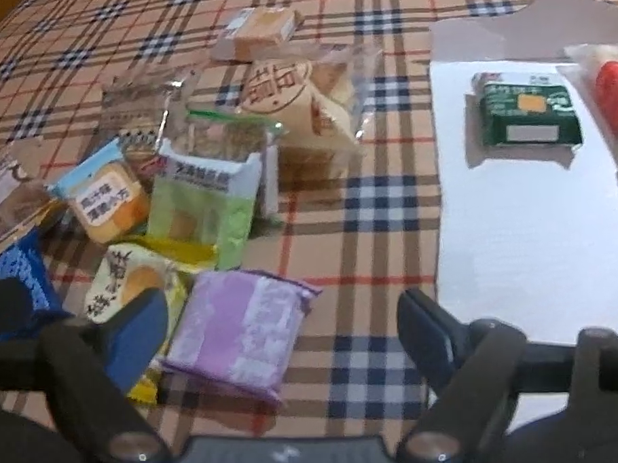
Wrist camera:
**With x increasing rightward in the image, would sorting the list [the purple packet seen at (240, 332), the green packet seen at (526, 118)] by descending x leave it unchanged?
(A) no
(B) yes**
(A)

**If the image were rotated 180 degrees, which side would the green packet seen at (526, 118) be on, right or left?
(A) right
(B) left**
(B)

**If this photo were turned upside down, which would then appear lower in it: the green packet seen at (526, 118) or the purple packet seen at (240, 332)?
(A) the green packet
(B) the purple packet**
(A)

